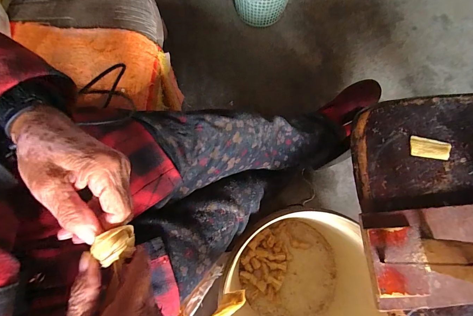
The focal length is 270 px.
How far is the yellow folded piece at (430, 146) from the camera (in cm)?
41.4
